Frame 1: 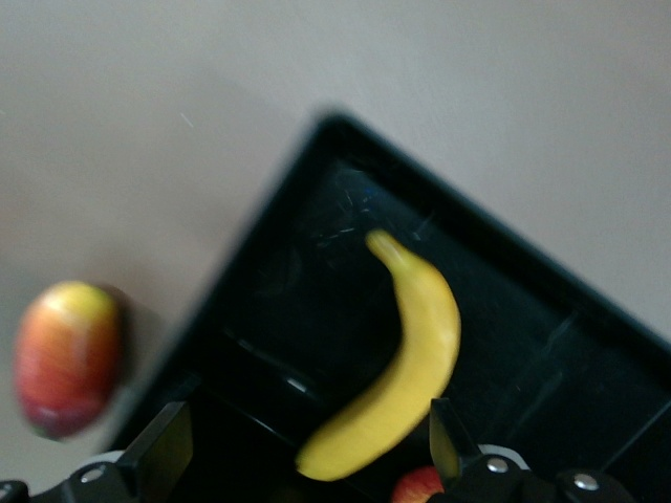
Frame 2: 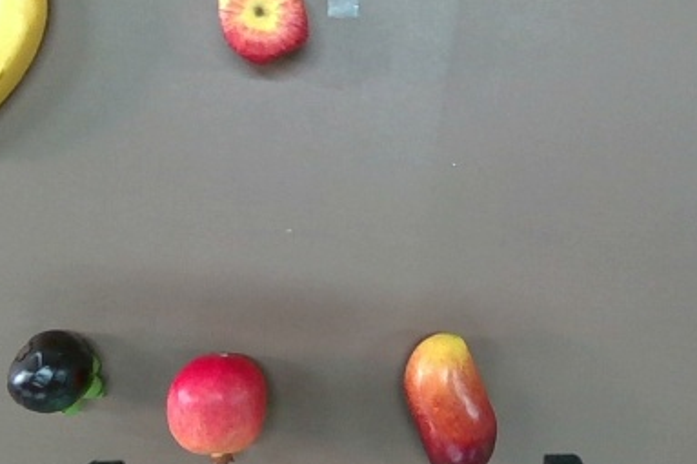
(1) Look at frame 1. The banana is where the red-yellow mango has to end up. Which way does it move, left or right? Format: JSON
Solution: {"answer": "right"}
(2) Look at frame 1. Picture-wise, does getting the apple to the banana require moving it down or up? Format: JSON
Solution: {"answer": "up"}
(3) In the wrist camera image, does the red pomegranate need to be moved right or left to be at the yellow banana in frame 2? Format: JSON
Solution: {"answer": "left"}
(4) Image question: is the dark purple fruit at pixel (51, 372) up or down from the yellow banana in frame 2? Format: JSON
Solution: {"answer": "down"}
